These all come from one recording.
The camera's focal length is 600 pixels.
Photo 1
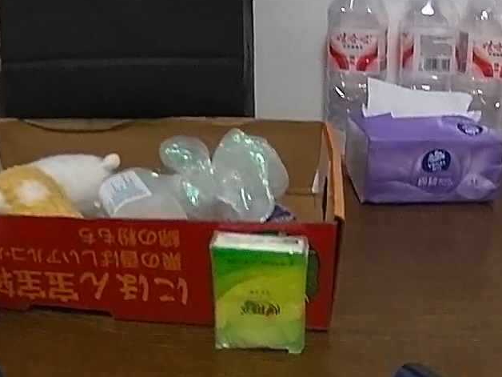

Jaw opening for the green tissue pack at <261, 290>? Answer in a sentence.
The width of the green tissue pack at <261, 290> is 2.0in.
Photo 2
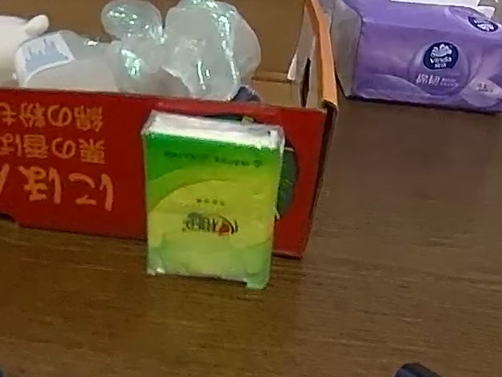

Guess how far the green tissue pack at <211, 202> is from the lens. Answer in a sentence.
The green tissue pack at <211, 202> has a depth from the camera of 8.7in.
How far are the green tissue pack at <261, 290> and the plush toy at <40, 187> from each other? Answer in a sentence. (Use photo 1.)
In the real scene, the green tissue pack at <261, 290> and the plush toy at <40, 187> are separated by 6.9in, point to point.
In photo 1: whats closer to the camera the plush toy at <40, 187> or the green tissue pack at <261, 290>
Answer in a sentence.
Of the plush toy at <40, 187> and the green tissue pack at <261, 290>, the one in front from the camera's view is the green tissue pack.
